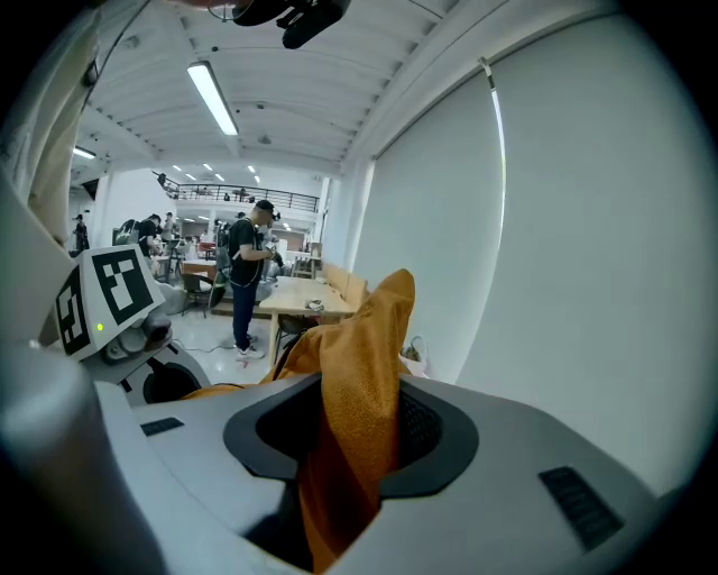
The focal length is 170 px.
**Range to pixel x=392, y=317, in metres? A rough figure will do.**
0.10 metres

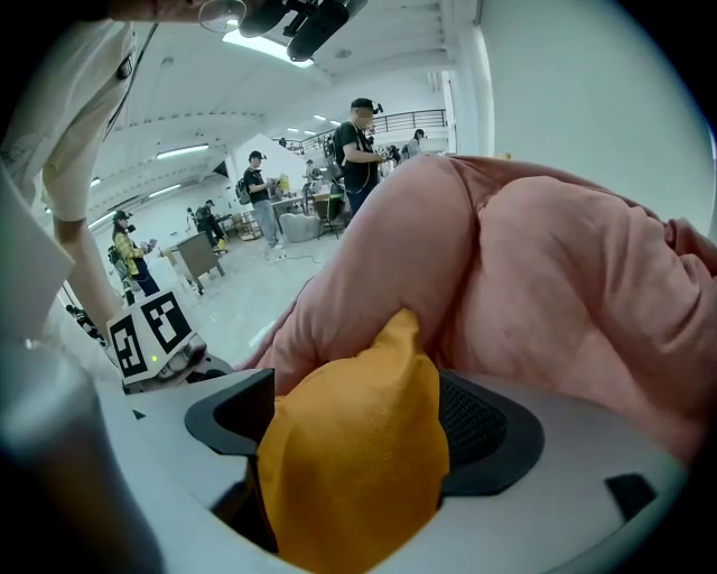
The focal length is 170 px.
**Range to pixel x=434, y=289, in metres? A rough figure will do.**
0.16 metres

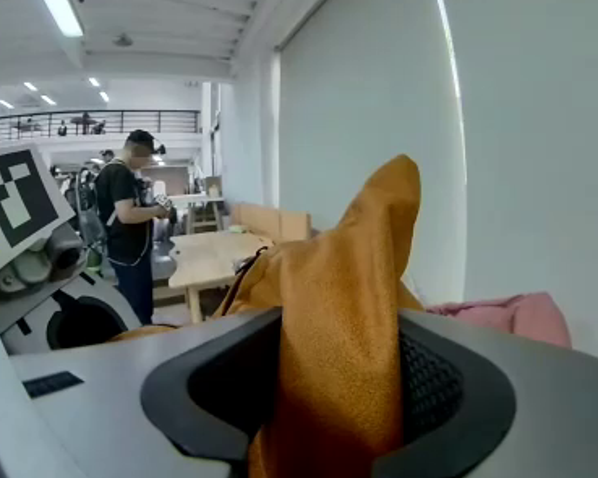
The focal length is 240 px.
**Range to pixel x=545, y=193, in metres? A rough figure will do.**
0.52 metres

